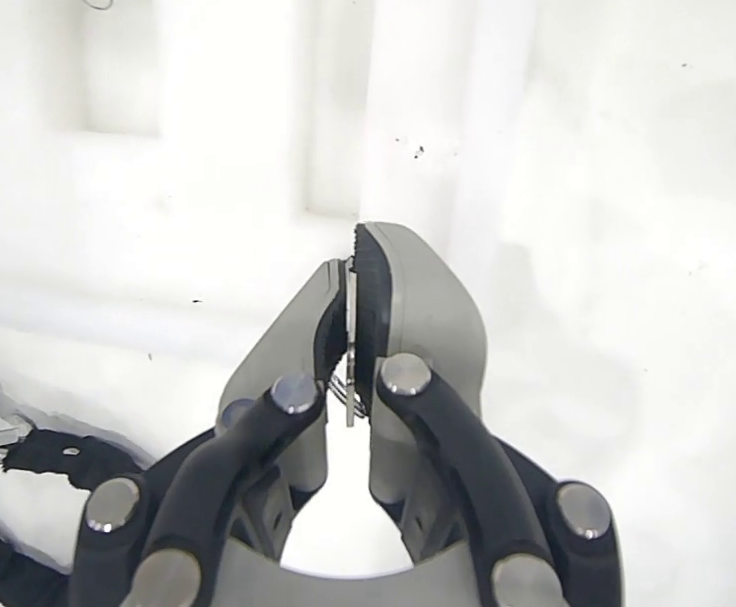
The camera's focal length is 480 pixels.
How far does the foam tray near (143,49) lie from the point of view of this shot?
Maybe 15.0 cm.

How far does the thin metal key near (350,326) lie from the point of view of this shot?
Maybe 11.6 cm.

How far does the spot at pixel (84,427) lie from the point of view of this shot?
Maybe 26.0 cm.

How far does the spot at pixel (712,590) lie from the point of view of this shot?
Maybe 23.7 cm.

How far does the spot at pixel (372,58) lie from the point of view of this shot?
Maybe 13.8 cm.

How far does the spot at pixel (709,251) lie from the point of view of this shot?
Maybe 17.5 cm.

